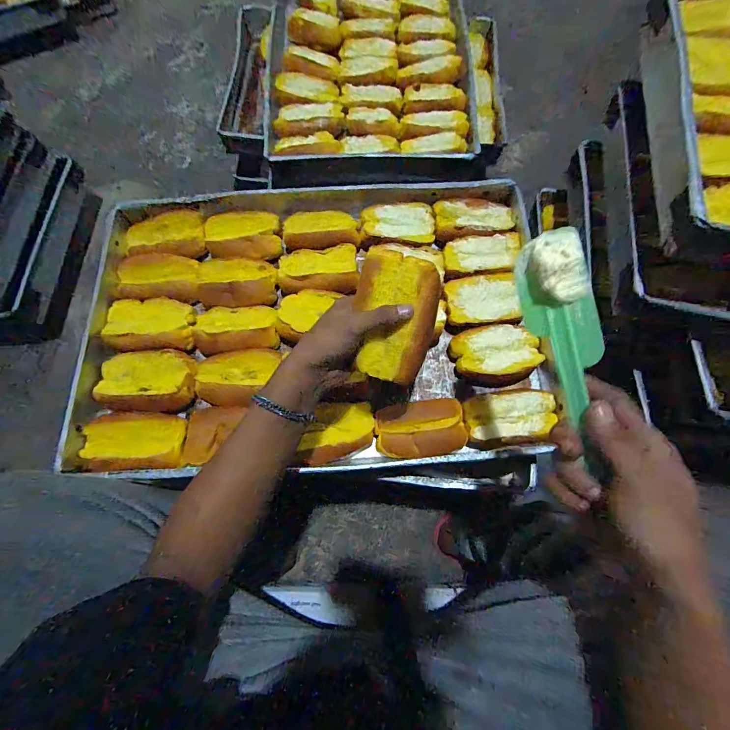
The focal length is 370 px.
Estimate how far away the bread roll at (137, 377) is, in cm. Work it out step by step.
Opposite edges: (91, 392), (196, 394)
Real span ~ 13.9 cm
Span in pixels = sqrt((196 - 91)**2 + (394 - 392)**2) = 105 px
Depth = focal length * real span / span in pixels = 370 * 13.9 / 105 = 49.0 cm
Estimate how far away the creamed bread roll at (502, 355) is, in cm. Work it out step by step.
Opposite edges: (448, 354), (543, 354)
Real span ~ 13.0 cm
Span in pixels = 543 - 448 = 95 px
Depth = focal length * real span / span in pixels = 370 * 13.0 / 95 = 50.6 cm
